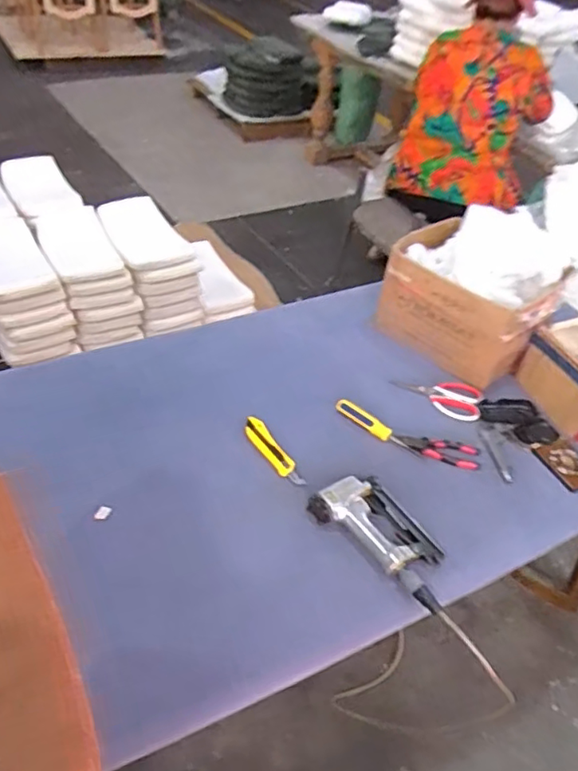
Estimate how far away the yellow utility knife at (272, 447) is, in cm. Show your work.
Opposite edges: (247, 417), (301, 486)
Real size parallel to the image plane ≈ 15.7 cm
Size in the image = √((301 − 247)² + (486 − 417)²) = 88 px
Focal length ≈ 580 px
Distance = focal length × real size / size in the image = 580 × 15.7 / 88 = 103.5 cm
